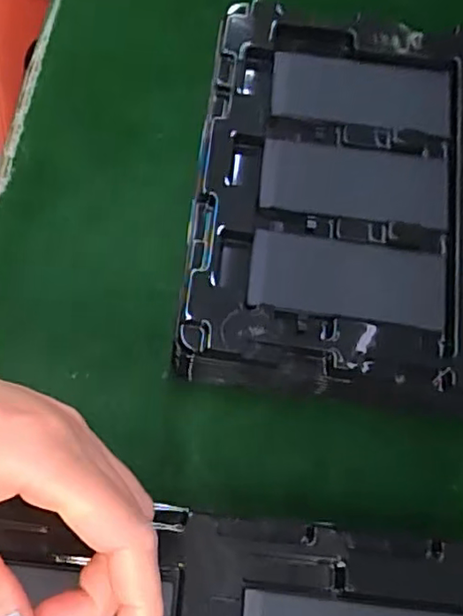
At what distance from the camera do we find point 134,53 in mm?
421

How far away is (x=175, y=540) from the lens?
0.258 m

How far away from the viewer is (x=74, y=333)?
1.117 ft

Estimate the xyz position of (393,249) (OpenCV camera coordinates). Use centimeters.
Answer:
(8.2, -2.9, 33.4)

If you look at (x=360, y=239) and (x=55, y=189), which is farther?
(x=55, y=189)

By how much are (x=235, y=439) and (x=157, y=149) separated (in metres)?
0.191

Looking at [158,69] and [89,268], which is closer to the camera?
[89,268]

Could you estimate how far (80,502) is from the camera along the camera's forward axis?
173 mm

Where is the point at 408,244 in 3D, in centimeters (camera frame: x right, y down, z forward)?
(9.0, -3.1, 33.6)

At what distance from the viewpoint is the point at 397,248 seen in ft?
1.097

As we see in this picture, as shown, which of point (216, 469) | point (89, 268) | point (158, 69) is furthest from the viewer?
point (158, 69)

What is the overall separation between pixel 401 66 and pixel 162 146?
14.4 centimetres

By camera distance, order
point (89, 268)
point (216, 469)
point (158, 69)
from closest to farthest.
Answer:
1. point (216, 469)
2. point (89, 268)
3. point (158, 69)

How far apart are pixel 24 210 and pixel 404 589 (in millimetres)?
287

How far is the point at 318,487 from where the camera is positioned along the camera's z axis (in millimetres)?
320

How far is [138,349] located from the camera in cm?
33.8

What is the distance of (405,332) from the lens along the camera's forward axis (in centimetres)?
31.4

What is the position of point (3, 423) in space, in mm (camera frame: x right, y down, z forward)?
(-70, 35, 176)

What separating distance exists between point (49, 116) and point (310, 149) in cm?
16.5

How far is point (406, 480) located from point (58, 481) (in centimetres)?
21.9

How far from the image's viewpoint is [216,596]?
25.3cm

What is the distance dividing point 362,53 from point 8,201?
8.69 inches

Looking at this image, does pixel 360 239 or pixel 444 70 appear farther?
pixel 444 70
